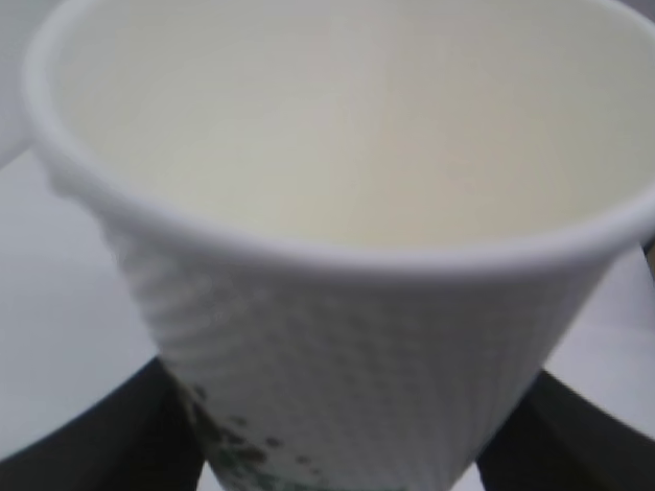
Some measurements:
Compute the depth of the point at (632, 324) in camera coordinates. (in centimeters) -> Depth: 33.9 centimeters.
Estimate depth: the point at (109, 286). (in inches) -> Roughly 14.7 inches.
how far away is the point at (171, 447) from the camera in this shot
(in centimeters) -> It's roughly 9.1 centimeters from the lens.
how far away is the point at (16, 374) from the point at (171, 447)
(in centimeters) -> My estimate is 28.0 centimeters.
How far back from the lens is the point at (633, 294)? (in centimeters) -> 36.0 centimeters, roughly.
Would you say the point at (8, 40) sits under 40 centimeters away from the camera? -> No.
